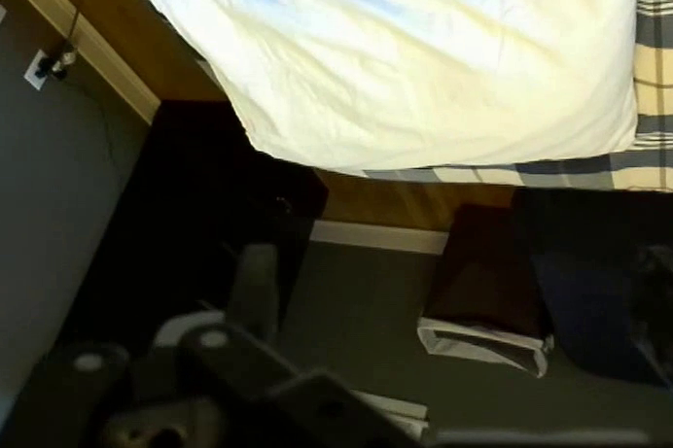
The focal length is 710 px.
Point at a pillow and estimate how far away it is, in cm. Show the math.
Location: (451, 62)
Opposite edges: (216, 75), (633, 52)
Apparent size = √((633 − 216)² + (75 − 52)²) = 418 px
True size ≈ 60.6 cm
Distance = focal length × true size ÷ apparent size = 710 × 60.6 ÷ 418 = 102.9 cm
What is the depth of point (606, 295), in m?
1.804
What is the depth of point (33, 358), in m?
2.399
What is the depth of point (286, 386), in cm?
9.7
